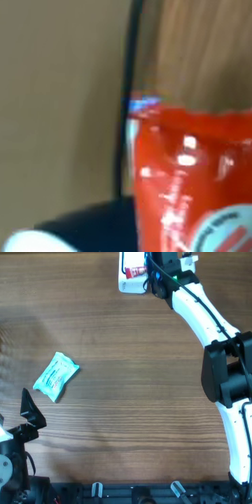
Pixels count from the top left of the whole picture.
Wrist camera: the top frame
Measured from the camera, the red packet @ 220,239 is 59 mm away.
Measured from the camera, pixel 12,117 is 194 mm away.
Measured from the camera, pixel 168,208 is 64 mm away.
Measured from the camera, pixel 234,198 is 59 mm away.
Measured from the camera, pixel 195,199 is 61 mm away.
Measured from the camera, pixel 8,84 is 186 mm away.
